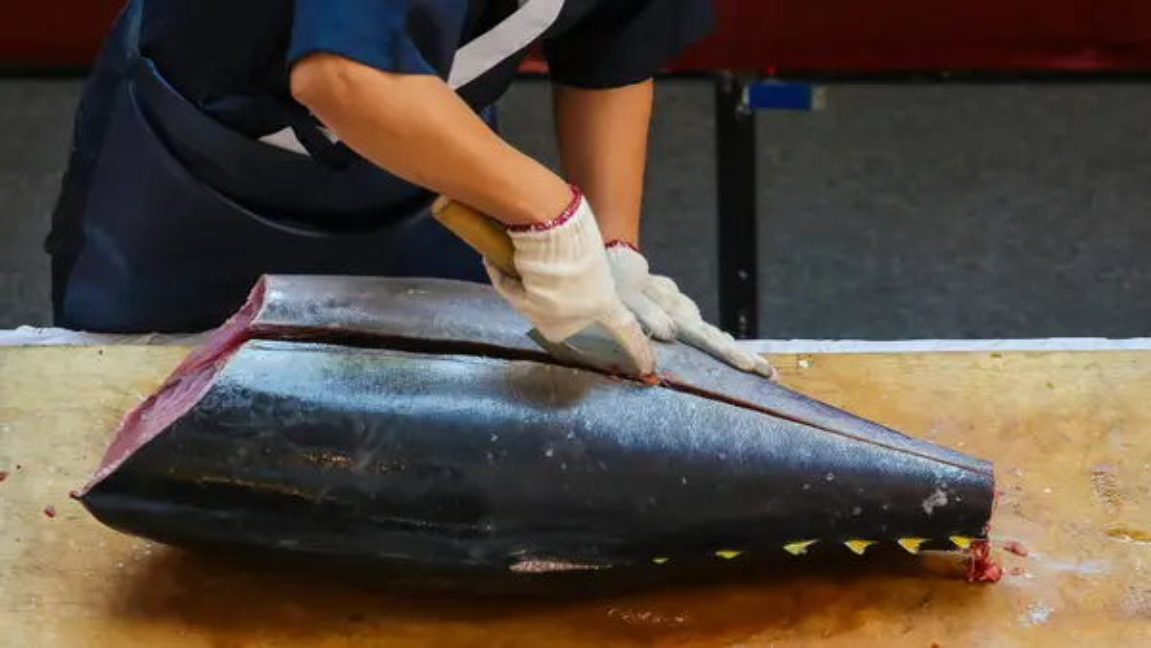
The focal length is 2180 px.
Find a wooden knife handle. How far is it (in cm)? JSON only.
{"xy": [478, 232], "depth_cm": 178.6}
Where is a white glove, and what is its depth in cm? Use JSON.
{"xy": [568, 282], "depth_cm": 178.2}
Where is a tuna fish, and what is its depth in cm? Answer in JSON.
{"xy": [507, 445], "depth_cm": 175.4}
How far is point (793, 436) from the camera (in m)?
1.787
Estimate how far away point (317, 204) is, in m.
2.164
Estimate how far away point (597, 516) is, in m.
1.762
